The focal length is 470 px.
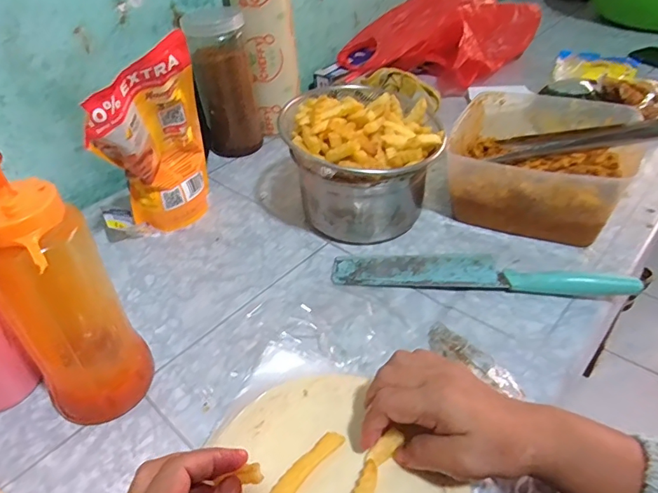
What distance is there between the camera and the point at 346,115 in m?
0.585

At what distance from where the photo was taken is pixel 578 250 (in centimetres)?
55.1

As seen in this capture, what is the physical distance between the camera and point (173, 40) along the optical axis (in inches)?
18.77

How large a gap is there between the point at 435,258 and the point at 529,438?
0.865 ft

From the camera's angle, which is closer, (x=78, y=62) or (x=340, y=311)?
(x=340, y=311)

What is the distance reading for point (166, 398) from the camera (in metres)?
0.422

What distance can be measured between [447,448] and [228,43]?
2.004 ft

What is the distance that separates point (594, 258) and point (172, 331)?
471mm

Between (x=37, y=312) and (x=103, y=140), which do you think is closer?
(x=37, y=312)

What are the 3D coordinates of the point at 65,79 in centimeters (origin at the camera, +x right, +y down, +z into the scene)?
(-33.8, -21.4, 59.5)

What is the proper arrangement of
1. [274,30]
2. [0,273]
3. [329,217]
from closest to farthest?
[0,273] < [329,217] < [274,30]

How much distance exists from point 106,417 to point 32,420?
0.073 meters

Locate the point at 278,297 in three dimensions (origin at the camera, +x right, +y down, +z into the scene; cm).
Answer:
(-5.6, 5.6, 51.8)

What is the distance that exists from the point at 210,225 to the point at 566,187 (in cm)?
43.1

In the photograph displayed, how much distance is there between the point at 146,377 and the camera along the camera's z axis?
422mm

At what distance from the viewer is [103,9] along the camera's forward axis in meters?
0.597

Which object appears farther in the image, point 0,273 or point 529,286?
point 529,286

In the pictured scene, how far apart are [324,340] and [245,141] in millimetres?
412

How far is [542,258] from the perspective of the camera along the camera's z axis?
54.4 cm

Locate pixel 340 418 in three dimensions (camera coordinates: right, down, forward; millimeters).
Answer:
(9, 137, 377)

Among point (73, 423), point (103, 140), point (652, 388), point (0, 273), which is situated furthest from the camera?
point (652, 388)

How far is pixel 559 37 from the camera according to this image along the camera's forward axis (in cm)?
131.0

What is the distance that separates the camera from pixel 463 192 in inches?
22.67
